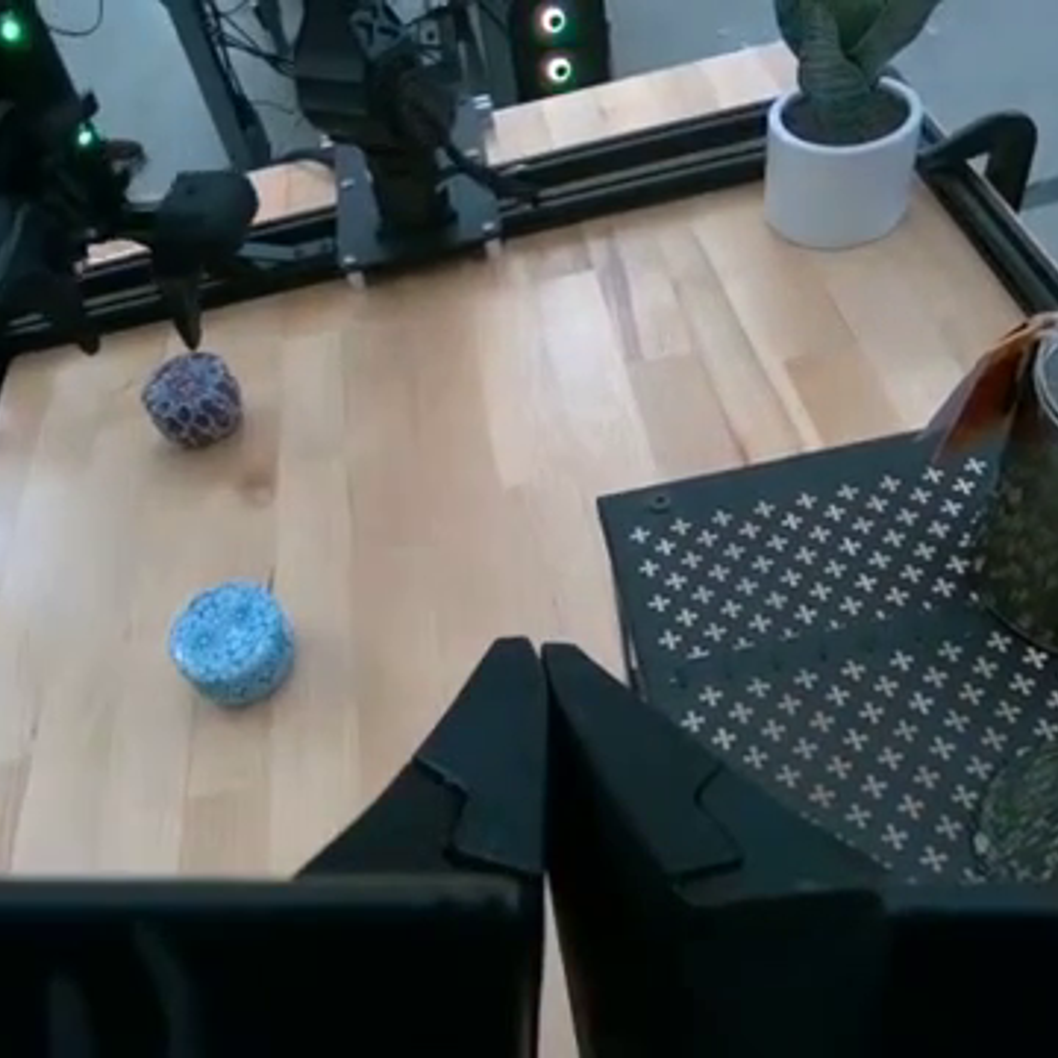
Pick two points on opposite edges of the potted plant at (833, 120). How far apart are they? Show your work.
Physical size ≈ 9.1 cm
Edge pixels: (771, 116), (918, 127)
Size in pixels = √((918 − 771)² + (127 − 116)²) = 147 px
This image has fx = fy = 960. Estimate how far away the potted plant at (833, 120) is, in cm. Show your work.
Distance from the camera = focal length × physical size ÷ size in pixels = 960 × 9.1 ÷ 147 = 59.4 cm
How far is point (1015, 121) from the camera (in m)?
0.64
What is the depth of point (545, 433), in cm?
59.8
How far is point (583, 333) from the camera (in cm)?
64.8
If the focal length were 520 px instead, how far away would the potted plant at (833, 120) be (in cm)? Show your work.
Distance from the camera = focal length × physical size ÷ size in pixels = 520 × 9.1 ÷ 147 = 32.2 cm
